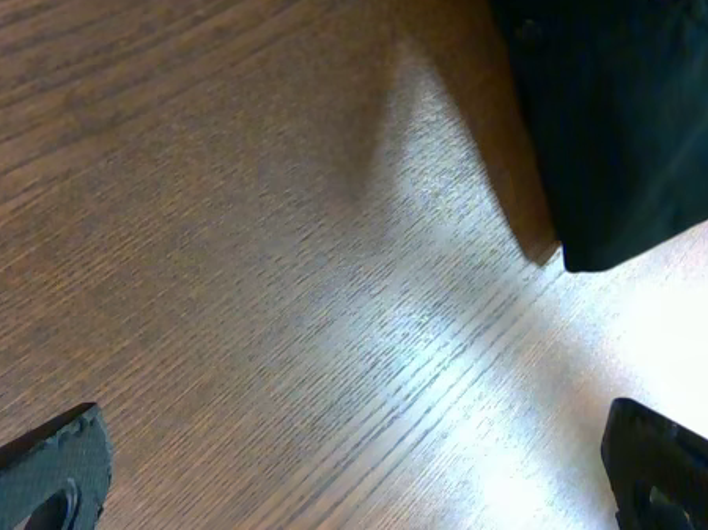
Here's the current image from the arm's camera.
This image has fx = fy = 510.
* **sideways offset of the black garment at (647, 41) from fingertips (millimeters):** right by 110
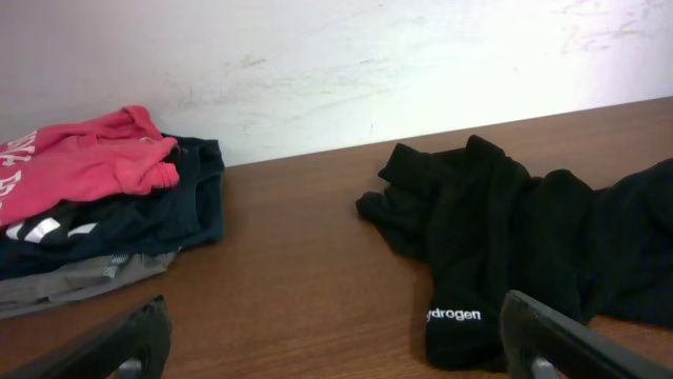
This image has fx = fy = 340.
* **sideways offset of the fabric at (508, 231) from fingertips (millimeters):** right by 179
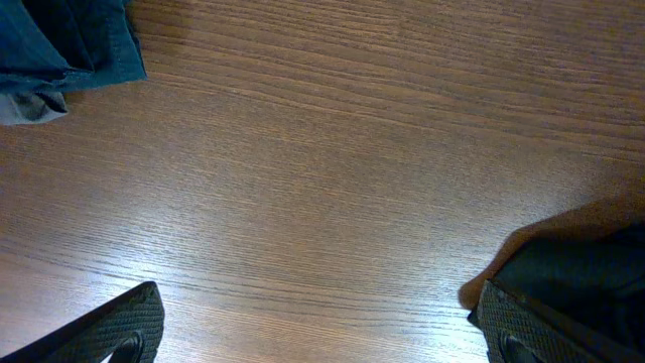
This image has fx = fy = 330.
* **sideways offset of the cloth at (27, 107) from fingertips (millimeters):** left by 190
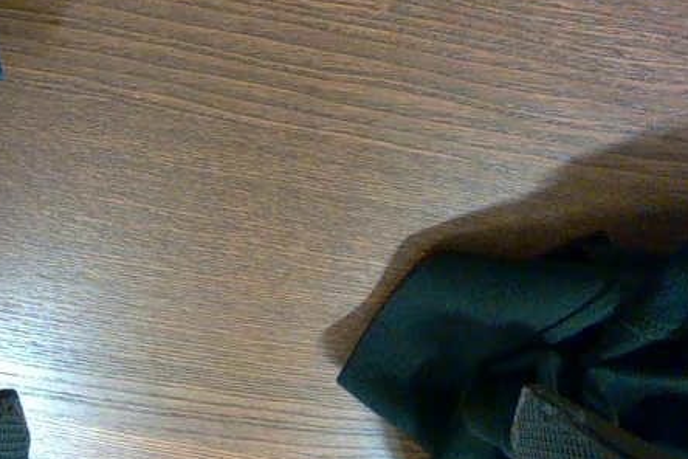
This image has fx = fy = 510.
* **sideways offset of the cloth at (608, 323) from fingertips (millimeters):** right by 129
